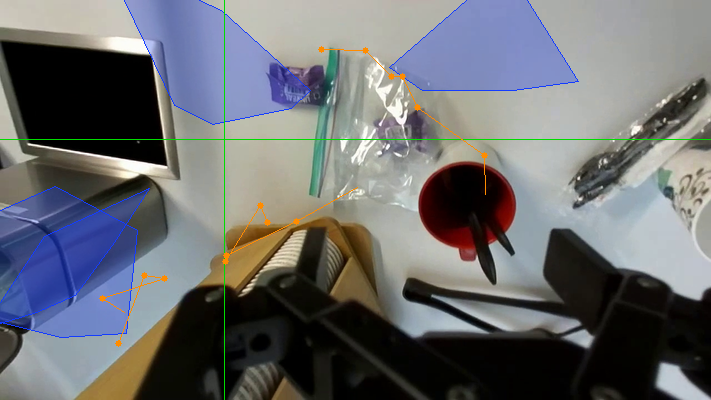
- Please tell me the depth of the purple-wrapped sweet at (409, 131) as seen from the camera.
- 18.1 in
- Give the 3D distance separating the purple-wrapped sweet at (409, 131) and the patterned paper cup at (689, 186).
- 10.3 in
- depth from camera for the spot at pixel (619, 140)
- 16.5 in
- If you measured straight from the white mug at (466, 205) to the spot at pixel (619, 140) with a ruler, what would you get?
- 6.5 in
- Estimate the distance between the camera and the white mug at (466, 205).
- 17.7 in
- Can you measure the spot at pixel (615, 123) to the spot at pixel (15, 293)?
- 26.2 in
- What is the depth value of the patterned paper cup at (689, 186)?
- 13.9 in
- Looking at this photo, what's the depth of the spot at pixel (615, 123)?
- 16.5 in
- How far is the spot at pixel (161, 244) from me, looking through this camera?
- 25.7 in
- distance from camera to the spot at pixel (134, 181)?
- 23.3 in
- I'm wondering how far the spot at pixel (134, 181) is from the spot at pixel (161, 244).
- 4.6 in
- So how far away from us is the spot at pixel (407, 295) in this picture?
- 21.2 in
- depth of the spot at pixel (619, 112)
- 16.3 in
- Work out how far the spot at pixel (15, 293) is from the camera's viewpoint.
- 17.6 in
